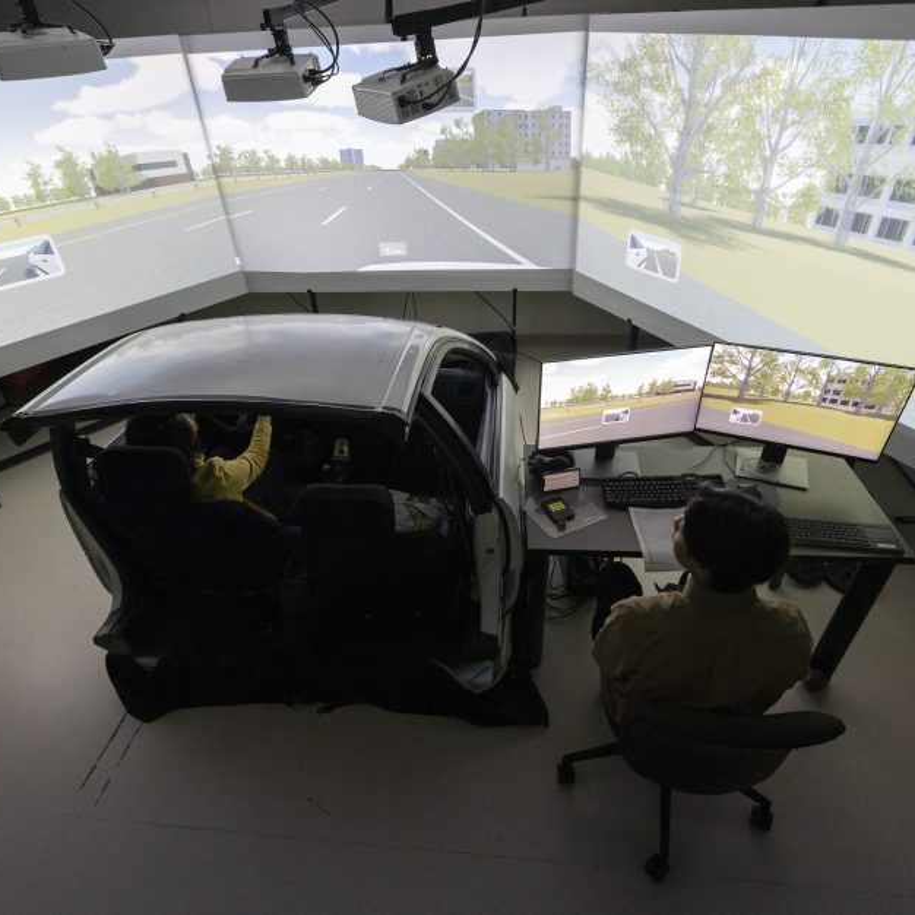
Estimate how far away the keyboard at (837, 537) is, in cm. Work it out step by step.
Endpoints: (788, 532), (900, 540)
True size ≈ 34.9 cm
Apparent size = √((900 - 788)² + (540 - 532)²) = 112 px
Focal length ≈ 550 px
Depth = focal length · true size / apparent size = 550 · 34.9 / 112 = 171.4 cm
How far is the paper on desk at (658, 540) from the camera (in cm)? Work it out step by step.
Endpoints: (655, 508), (655, 572)
True size ≈ 20.0 cm
Apparent size = 572 - 508 = 64 px
Depth = focal length · true size / apparent size = 550 · 20.0 / 64 = 171.9 cm
